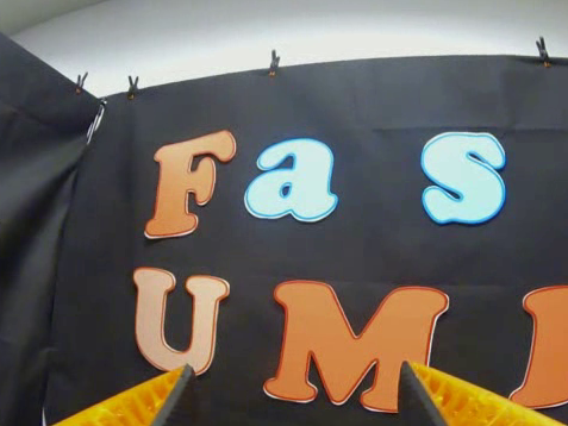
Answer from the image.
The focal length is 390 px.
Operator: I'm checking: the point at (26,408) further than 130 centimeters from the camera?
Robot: No.
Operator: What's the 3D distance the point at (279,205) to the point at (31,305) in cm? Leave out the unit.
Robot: 80.0
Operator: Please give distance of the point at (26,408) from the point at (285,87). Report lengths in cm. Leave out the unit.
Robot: 132.2
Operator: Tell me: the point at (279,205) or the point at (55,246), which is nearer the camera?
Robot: point at (279,205)
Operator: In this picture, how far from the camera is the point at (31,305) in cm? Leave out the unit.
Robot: 94.2
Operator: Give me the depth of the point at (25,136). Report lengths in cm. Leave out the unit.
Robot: 105.2
